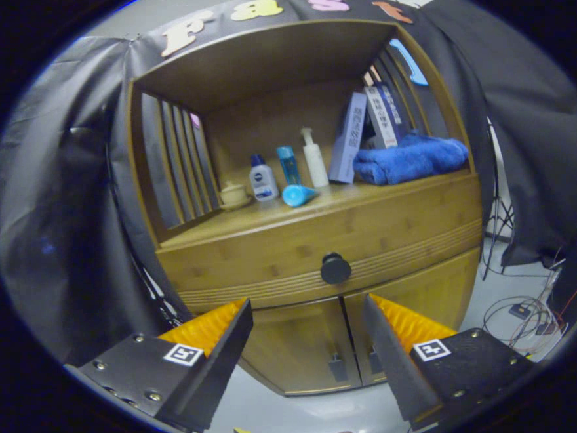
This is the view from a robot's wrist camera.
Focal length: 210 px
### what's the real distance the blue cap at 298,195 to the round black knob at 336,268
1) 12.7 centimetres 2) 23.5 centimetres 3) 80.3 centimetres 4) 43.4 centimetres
1)

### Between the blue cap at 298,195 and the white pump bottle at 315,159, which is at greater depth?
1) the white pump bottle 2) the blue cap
1)

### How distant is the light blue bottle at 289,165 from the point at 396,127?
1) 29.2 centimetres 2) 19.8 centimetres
1)

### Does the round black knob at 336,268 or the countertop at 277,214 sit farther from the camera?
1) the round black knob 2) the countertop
2)

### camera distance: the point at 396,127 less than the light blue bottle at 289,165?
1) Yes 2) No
1)

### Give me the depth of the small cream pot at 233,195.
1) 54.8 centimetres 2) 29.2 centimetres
1)

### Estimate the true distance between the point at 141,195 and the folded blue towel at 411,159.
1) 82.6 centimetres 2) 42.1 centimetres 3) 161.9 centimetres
2)

